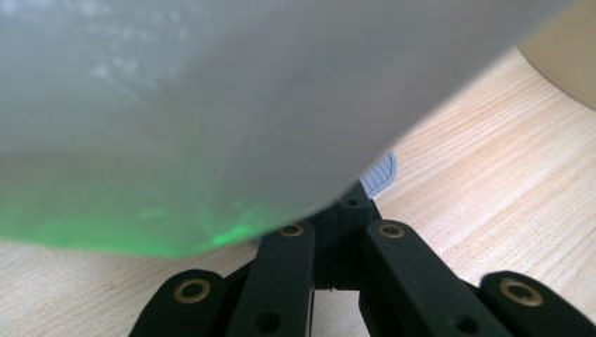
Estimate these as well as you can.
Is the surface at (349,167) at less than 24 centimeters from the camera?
yes
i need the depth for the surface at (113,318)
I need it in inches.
3.8 inches
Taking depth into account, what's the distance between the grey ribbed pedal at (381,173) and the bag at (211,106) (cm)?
8.1 centimeters
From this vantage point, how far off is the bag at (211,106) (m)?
0.134 meters
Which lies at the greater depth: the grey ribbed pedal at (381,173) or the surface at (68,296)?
the grey ribbed pedal at (381,173)
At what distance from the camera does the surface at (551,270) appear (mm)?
126 millimeters
